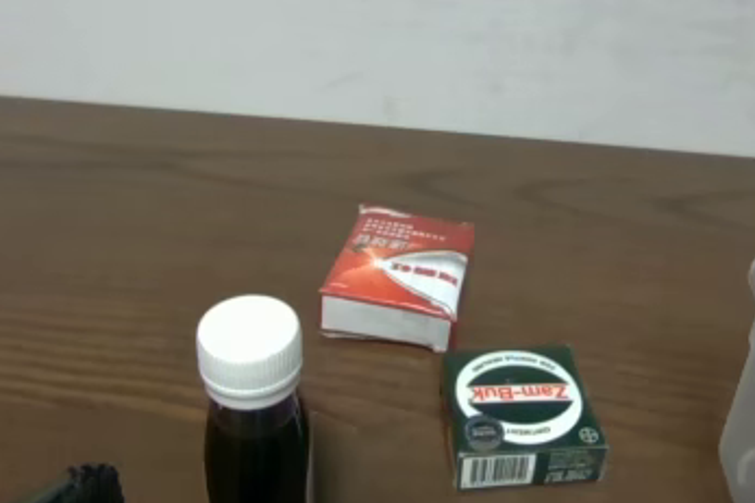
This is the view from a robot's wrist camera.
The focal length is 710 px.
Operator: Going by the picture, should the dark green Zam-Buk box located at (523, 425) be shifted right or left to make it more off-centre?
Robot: Right.
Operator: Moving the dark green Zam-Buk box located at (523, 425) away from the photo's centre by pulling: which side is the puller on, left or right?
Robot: Right.
